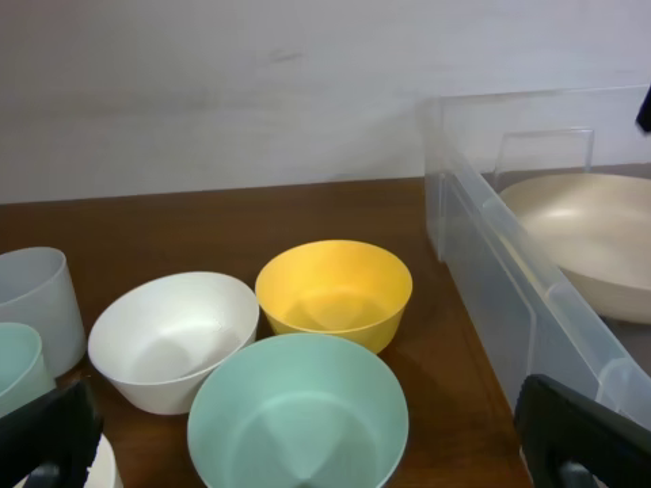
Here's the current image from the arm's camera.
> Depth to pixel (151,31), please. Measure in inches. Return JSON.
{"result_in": 20.3}
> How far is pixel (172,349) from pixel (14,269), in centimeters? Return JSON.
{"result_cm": 13.6}
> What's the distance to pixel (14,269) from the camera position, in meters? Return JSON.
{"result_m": 0.330}
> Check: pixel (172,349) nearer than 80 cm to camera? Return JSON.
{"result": true}
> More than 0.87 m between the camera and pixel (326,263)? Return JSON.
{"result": false}
